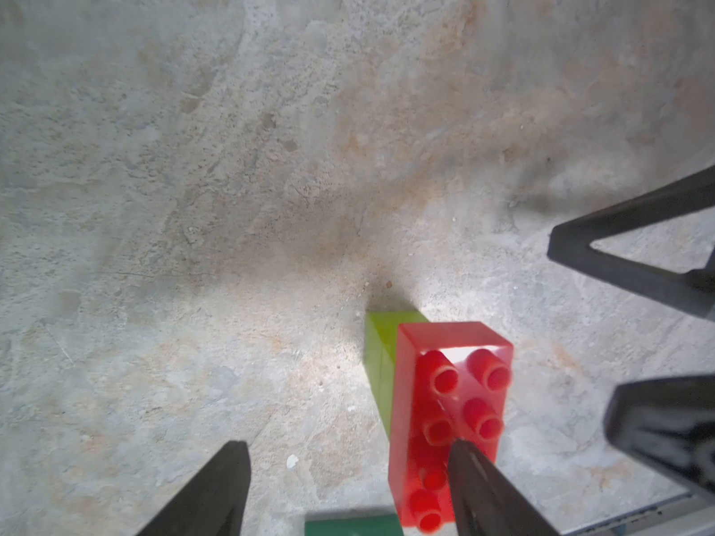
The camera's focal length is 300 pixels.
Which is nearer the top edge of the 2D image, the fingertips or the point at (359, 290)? the point at (359, 290)
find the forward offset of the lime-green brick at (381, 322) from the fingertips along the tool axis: 6.3 cm
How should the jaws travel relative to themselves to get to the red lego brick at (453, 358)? right by 3.1 cm / up by 2.7 cm / forward by 1.0 cm
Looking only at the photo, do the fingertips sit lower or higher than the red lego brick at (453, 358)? lower
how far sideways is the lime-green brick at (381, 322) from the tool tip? right by 1.5 cm
